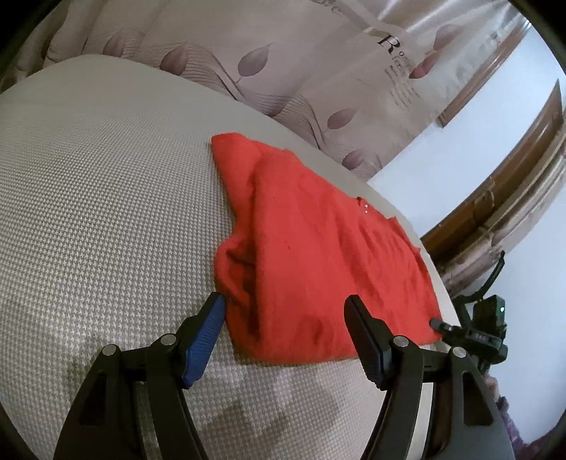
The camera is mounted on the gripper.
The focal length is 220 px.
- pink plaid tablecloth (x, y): pink plaid tablecloth not found
- small red knit garment position in the image: [311, 255]
